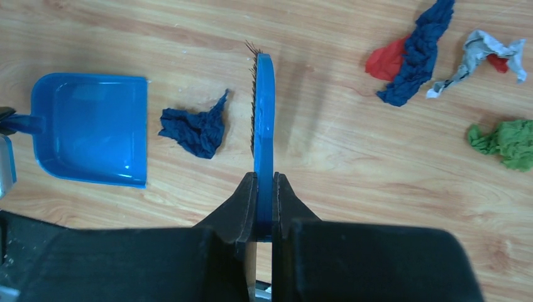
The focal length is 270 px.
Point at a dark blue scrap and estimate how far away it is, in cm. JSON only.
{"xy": [415, 73], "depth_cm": 24.8}
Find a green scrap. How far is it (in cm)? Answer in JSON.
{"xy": [508, 143], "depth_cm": 23.7}
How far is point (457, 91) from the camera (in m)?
0.261
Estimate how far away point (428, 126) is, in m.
0.272
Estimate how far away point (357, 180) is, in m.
0.294
